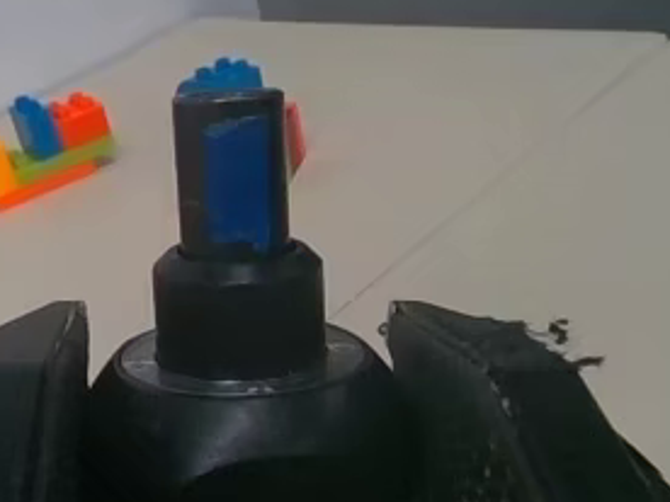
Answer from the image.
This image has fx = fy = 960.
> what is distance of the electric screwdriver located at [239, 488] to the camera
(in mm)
80
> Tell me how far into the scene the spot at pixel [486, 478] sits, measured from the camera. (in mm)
76
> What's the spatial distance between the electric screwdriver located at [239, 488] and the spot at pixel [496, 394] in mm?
22
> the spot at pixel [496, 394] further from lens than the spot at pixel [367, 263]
No
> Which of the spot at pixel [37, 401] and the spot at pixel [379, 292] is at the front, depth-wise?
spot at pixel [37, 401]
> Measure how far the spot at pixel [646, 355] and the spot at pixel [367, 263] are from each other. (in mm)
115
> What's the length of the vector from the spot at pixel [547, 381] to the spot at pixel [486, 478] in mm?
9
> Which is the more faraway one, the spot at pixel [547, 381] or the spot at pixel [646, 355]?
spot at pixel [646, 355]
